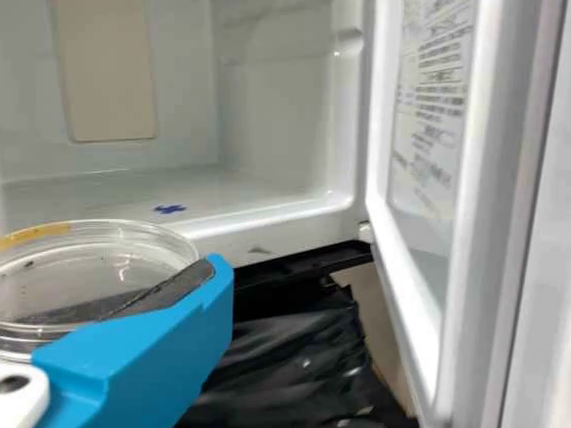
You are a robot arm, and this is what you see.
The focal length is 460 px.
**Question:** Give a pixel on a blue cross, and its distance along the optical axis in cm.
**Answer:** x=169, y=208, 38.8 cm

